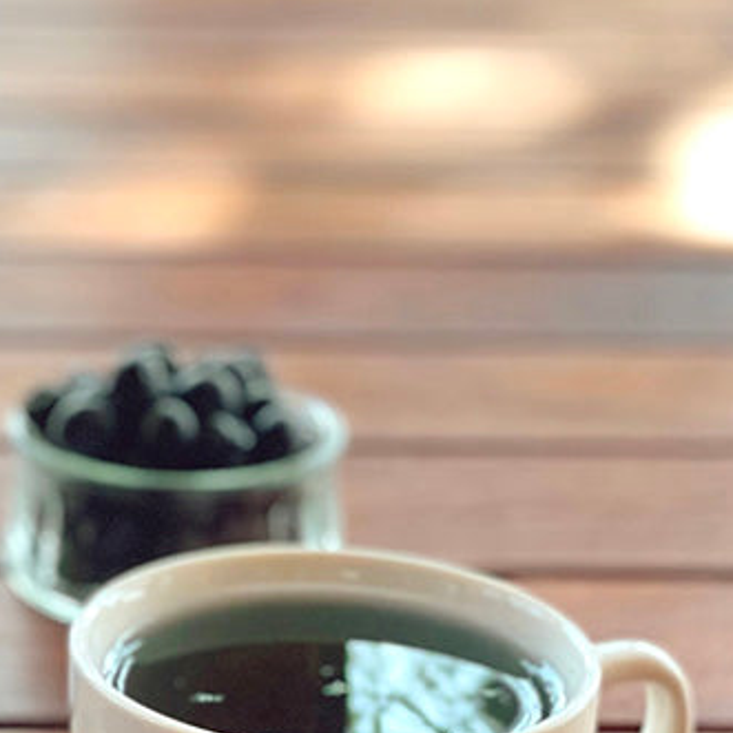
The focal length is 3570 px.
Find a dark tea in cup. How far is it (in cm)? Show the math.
Position in the image: (335, 674)
Opposite edges: (109, 661), (561, 692)
Apparent size = sqrt((561 - 109)^2 + (692 - 661)^2) = 453 px
Physical size: about 8.4 cm
Depth = focal length * physical size / apparent size = 3570 * 8.4 / 453 = 66.2 cm
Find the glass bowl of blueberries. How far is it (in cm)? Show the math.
Position in the image: (162, 468)
Opposite edges: (12, 508), (344, 424)
Apparent size = sqrt((344 - 12)^2 + (508 - 424)^2) = 342 px
Physical size: about 7.9 cm
Depth = focal length * physical size / apparent size = 3570 * 7.9 / 342 = 82.5 cm
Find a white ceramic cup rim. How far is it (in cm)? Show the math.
Position in the image: (337, 561)
Opposite edges: (76, 618), (594, 654)
Apparent size = sqrt((594 - 76)^2 + (654 - 618)^2) = 519 px
Physical size: about 9.8 cm
Depth = focal length * physical size / apparent size = 3570 * 9.8 / 519 = 67.4 cm
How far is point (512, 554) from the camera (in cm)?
85.7
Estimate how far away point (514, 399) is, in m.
0.97
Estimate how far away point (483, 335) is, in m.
1.03
